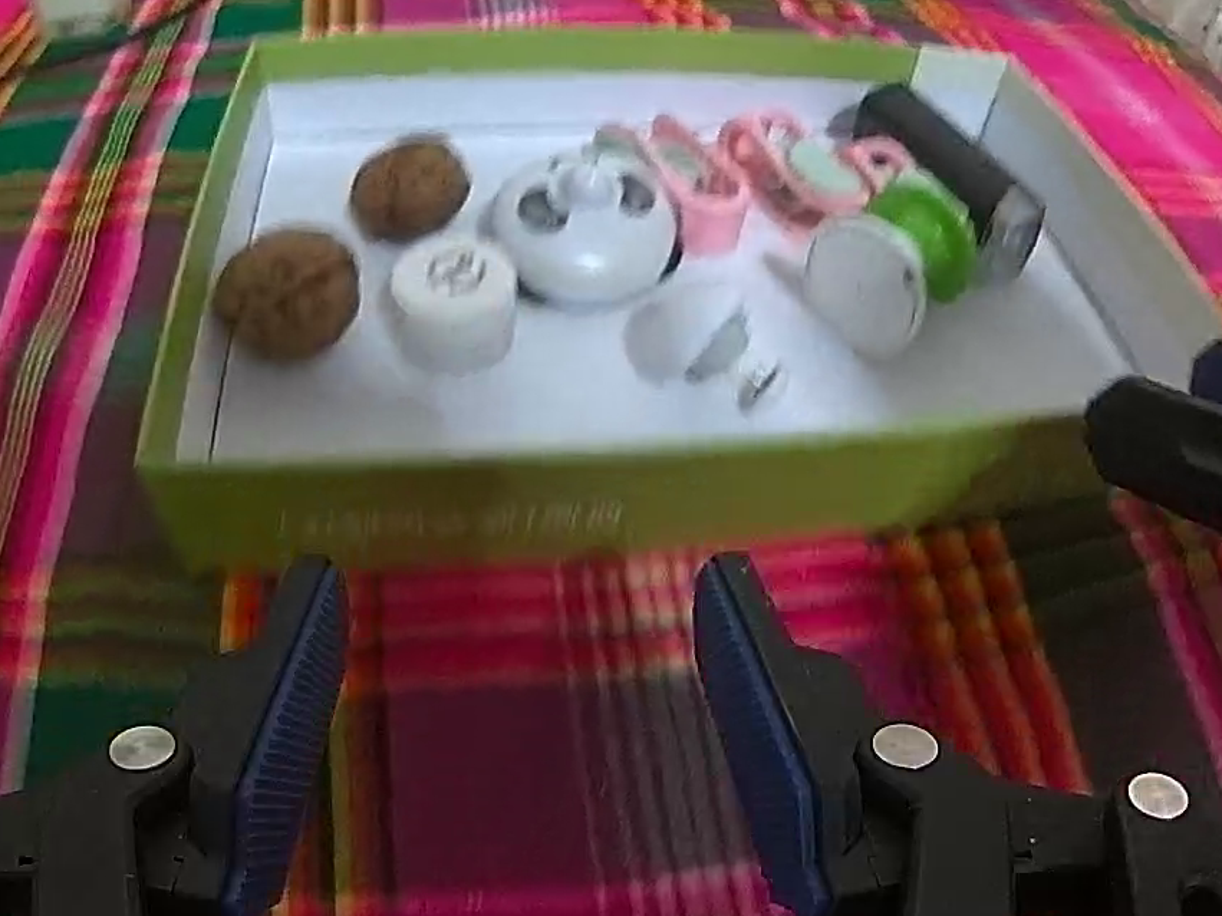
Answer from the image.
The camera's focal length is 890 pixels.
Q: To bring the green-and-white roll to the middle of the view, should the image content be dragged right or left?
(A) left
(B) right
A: A
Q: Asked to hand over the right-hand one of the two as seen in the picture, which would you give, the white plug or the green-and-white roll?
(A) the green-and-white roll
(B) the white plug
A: A
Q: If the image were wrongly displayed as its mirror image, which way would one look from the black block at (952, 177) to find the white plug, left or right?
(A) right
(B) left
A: A
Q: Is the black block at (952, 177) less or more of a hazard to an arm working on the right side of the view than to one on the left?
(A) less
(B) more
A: B
